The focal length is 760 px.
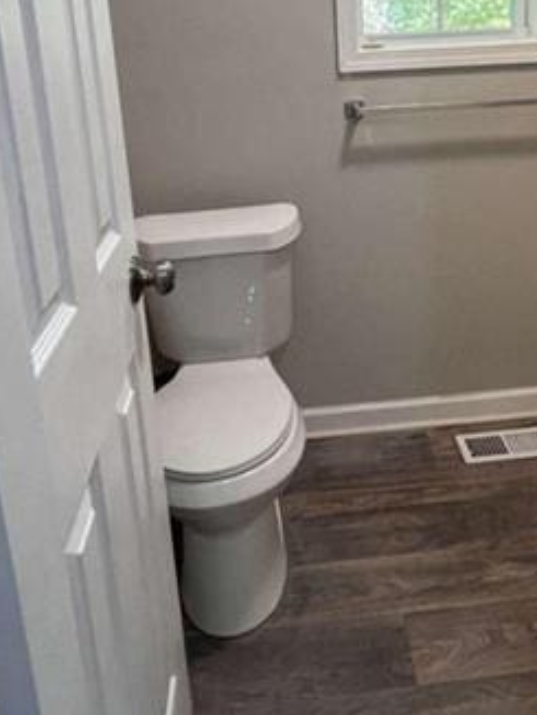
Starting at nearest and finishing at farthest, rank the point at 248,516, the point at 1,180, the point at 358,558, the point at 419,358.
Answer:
1. the point at 1,180
2. the point at 248,516
3. the point at 358,558
4. the point at 419,358

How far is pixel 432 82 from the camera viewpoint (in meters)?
2.00

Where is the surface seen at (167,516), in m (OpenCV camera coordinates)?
(-0.17, 0.26, 1.46)

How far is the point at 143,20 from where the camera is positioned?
6.25 feet

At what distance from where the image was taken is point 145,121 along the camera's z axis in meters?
2.02

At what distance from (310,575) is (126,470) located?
3.22 ft

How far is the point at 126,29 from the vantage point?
1.91 meters

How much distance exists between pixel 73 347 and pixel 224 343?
1131 millimetres

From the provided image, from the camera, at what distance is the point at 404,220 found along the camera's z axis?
85.5 inches

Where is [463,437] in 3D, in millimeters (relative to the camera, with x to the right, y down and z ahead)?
(599, 223, 2382)

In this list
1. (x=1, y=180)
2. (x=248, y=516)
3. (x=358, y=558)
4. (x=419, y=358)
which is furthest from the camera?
(x=419, y=358)

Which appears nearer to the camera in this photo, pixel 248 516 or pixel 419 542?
pixel 248 516

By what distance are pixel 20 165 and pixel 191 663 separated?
1374 millimetres

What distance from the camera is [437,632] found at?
179 cm

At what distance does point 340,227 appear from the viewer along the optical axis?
7.12 feet

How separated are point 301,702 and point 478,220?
1.28 m

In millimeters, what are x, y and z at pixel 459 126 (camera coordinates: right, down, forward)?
(546, -661, 2050)

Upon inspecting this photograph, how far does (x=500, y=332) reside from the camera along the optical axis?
2344 millimetres

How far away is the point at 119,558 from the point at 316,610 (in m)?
0.92

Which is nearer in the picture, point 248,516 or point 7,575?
point 7,575

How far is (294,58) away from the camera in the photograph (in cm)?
195

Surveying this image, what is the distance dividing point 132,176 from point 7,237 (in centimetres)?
154

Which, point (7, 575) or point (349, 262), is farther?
point (349, 262)
